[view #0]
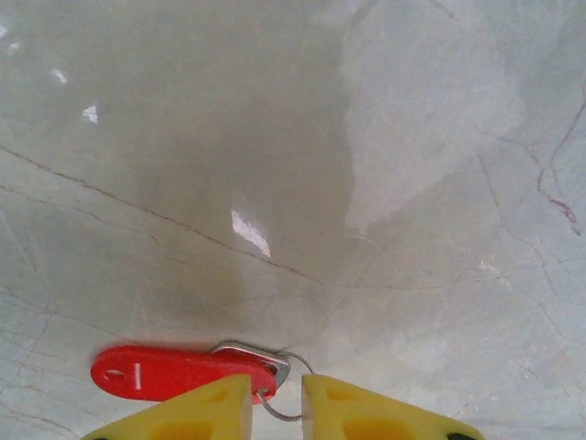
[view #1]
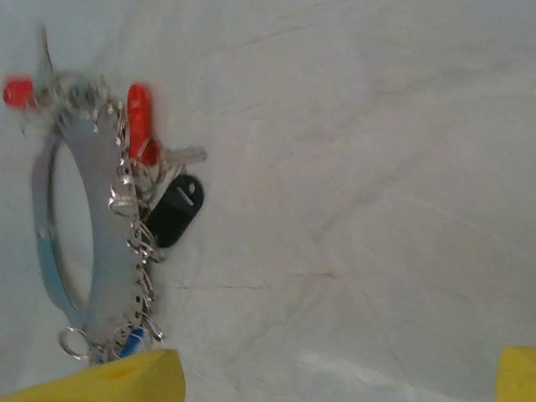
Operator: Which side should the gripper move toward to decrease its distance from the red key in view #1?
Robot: left
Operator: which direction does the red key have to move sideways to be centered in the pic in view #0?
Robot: right
